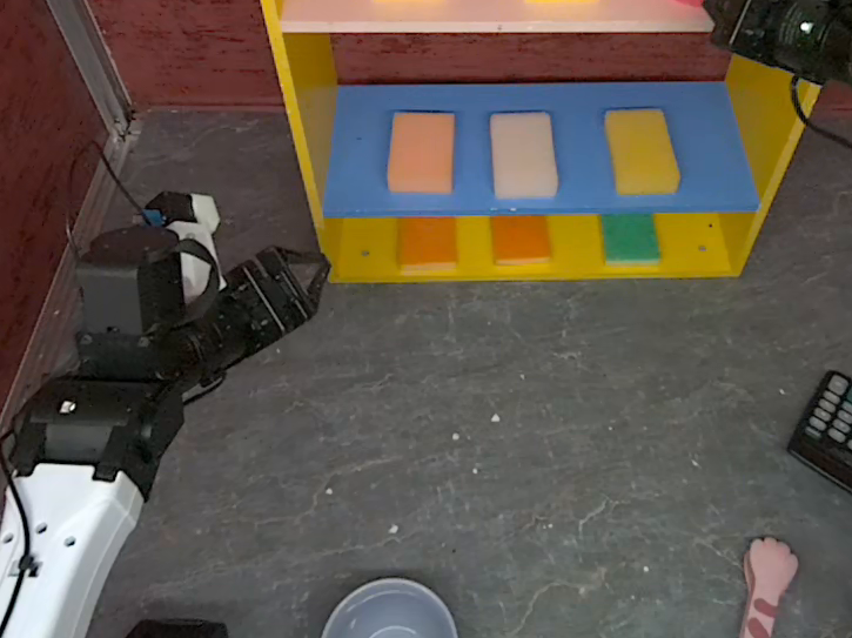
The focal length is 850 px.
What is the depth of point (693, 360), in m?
1.00
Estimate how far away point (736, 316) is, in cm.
103.5
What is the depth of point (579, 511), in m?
0.88
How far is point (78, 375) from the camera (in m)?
0.56
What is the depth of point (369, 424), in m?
0.94
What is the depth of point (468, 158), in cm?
98.3
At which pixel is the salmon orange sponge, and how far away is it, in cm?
(423, 146), 97.2 cm
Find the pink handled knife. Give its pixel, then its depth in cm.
(771, 569), 81.5 cm
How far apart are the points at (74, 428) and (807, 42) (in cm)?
53.8
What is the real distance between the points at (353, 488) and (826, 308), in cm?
59.7
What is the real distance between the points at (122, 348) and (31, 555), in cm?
13.5
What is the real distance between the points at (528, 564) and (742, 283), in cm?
43.3
